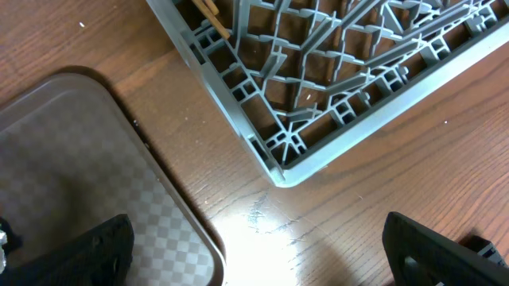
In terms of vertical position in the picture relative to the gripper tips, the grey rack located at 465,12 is further up.
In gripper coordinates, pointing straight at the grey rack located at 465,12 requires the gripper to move up.
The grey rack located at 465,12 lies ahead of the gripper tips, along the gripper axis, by 213 mm.
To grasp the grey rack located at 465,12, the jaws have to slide right.
